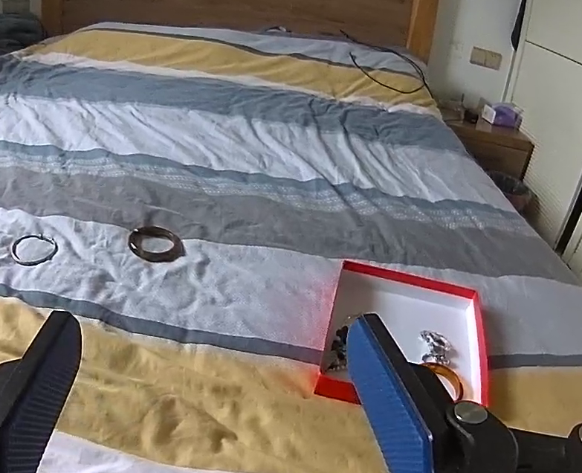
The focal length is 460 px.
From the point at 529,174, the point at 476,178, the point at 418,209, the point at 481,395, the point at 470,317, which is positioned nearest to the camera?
the point at 481,395

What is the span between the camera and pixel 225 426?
1.409ft

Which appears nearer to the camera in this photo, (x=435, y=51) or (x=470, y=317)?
(x=470, y=317)

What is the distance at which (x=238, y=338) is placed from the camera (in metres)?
0.535

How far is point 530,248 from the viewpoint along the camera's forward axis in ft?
2.678

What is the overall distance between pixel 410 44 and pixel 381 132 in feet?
2.853

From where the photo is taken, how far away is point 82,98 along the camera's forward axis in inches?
45.43

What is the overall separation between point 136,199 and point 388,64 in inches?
50.95

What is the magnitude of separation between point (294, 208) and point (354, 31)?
4.597 ft

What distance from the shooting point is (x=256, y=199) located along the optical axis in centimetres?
80.3

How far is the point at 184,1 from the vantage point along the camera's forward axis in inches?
70.60

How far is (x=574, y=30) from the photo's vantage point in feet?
4.866

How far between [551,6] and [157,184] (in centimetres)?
190.0

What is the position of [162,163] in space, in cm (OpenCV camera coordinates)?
(-25.1, -14.3, 86.8)

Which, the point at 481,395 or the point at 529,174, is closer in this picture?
the point at 481,395

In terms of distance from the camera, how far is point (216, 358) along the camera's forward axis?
0.502 metres

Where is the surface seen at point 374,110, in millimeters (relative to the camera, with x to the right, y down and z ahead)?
(281, -401, 1437)
